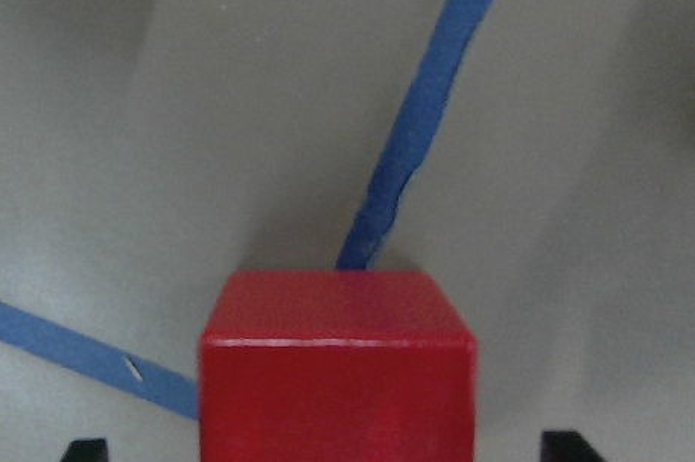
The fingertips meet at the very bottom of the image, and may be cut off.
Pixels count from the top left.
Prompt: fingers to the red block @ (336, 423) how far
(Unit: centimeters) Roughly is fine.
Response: 4

